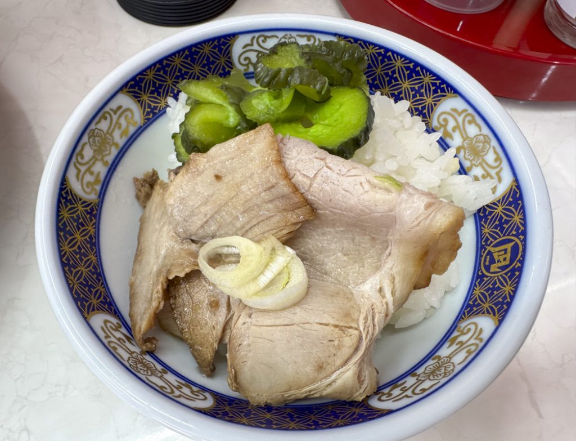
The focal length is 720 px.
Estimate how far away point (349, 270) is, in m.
0.197
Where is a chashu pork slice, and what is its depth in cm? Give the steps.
Position in the image: (343, 280)
Endpoints: (271, 402), (394, 184)
Span in the image = √((394 - 271)² + (402 - 184)²) = 250 px
Physical span ≈ 6.6 cm
Depth = focal length · physical span / span in the image = 720 · 6.6 / 250 = 19.0 cm
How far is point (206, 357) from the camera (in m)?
0.194
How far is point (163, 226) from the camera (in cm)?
20.1
